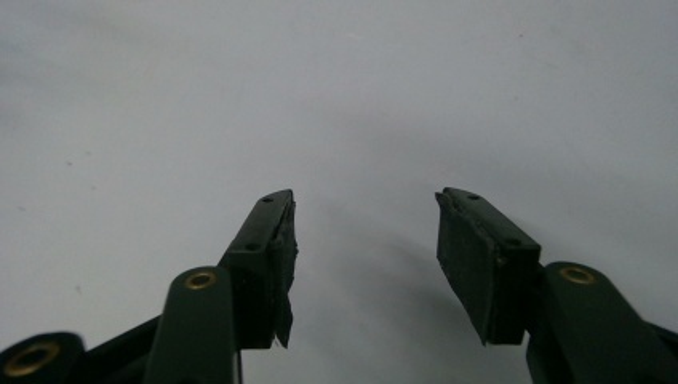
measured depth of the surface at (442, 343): 11 centimeters.
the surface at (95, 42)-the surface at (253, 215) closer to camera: The surface at (253, 215).
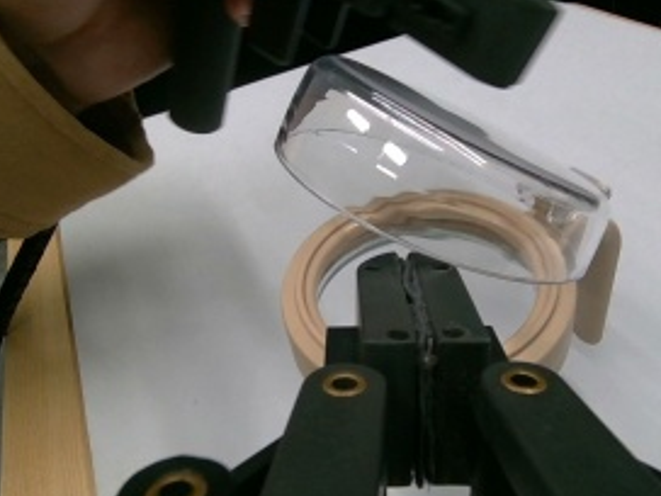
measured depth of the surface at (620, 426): 19 centimeters.
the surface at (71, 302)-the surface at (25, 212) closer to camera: The surface at (25, 212).
